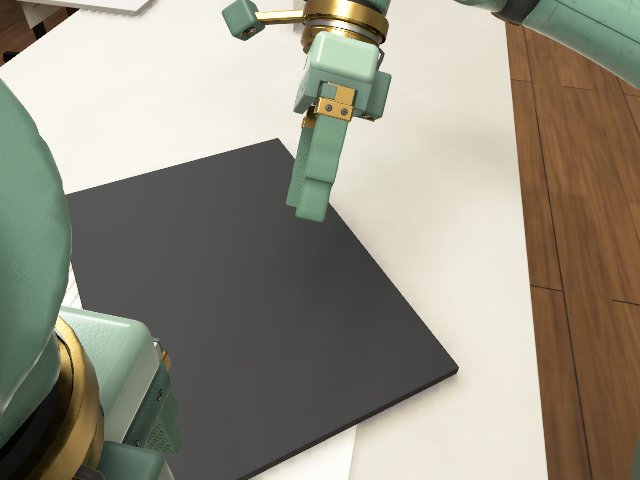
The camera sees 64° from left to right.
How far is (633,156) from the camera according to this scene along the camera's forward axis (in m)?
2.19

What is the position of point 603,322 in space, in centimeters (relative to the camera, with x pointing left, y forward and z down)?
(-87.4, 157.8, 25.4)

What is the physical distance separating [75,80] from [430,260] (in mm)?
766

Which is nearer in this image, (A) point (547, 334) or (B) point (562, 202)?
(A) point (547, 334)

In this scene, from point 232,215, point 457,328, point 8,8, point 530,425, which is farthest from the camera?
point 8,8

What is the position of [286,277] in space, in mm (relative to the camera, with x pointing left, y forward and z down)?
(42, 640, 47)

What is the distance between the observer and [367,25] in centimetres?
38.7

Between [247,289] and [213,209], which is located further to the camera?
[213,209]

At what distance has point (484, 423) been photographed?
0.53 meters

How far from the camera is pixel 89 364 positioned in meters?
0.14

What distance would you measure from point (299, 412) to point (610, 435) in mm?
1169

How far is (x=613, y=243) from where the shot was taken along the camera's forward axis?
1820 mm

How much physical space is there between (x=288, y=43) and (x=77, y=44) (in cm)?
45.0

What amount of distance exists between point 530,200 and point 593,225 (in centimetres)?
23.6

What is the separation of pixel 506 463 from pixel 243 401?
26.9 cm

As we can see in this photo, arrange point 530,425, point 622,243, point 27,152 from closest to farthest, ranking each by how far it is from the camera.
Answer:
point 27,152 < point 530,425 < point 622,243

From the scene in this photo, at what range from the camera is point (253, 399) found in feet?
1.73

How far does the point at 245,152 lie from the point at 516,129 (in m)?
1.83

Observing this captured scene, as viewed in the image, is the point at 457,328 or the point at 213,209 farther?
the point at 213,209

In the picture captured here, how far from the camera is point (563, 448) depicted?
4.263 feet

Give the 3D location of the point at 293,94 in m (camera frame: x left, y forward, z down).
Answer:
(0.051, 0.979, -0.278)

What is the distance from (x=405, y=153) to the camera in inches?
33.80

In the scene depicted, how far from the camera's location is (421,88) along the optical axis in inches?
39.78
